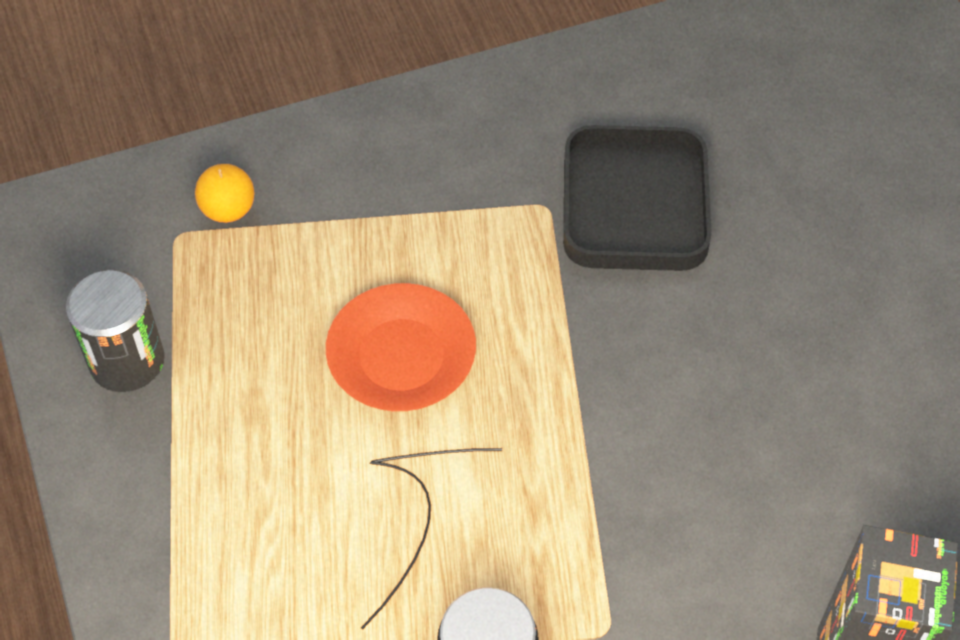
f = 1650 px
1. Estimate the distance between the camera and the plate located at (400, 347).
Approximately 1.61 metres.
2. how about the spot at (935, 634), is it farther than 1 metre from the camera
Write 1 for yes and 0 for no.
1
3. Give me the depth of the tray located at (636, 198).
Approximately 1.71 metres.
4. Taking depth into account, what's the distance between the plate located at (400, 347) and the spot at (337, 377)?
Approximately 0.07 metres.
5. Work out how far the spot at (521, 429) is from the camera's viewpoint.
Approximately 1.57 metres.
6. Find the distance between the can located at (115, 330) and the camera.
Approximately 1.50 metres.
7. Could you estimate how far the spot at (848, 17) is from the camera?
Approximately 1.85 metres.
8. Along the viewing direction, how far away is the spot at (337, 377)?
Approximately 1.58 metres.
